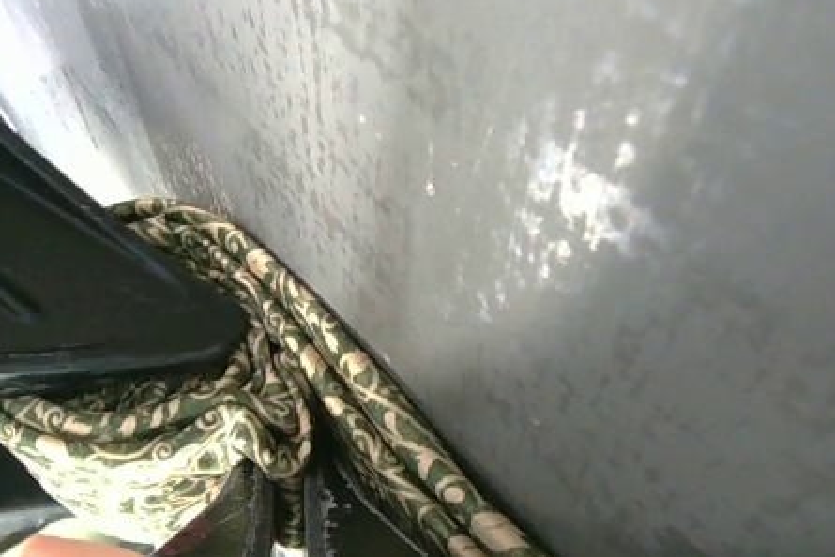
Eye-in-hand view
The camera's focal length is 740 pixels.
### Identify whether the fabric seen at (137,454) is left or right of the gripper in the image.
Left

